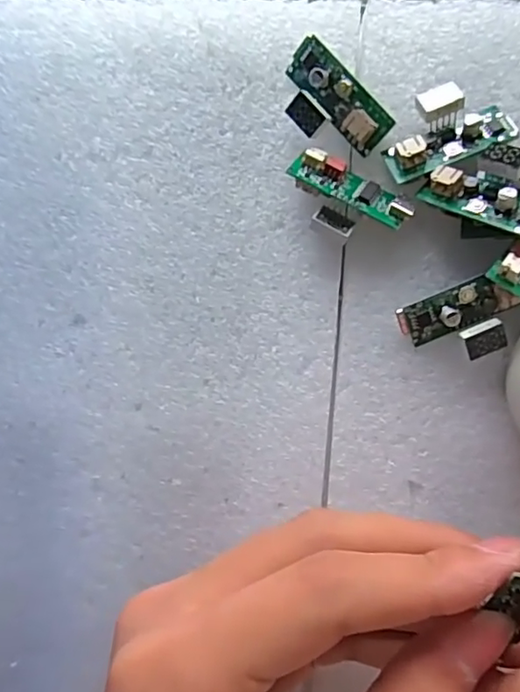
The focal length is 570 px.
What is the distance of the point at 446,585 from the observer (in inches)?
4.83

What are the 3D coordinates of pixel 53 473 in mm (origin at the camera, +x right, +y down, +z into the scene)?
(-68, 42, 191)

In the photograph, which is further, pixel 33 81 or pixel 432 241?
pixel 33 81

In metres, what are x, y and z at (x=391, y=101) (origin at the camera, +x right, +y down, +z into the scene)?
(0.041, -0.077, 0.179)

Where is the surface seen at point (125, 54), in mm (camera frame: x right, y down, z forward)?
(-45, -97, 193)

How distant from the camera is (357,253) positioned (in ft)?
0.585

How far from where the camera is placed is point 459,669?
12.8 centimetres

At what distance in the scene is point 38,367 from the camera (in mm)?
193

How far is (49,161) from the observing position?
7.73 inches

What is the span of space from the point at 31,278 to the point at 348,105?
0.388 ft

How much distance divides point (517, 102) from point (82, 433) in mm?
173

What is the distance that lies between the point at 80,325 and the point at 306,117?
0.325 feet

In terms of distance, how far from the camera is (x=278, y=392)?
0.596 feet

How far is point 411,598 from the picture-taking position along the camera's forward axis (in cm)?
12.1

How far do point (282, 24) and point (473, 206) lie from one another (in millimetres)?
86

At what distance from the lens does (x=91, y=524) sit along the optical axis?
18.9 cm

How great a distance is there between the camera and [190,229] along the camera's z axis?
188 millimetres

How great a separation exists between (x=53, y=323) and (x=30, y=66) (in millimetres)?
88

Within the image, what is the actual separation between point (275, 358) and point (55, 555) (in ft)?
0.322

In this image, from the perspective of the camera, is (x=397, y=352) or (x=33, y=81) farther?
(x=33, y=81)
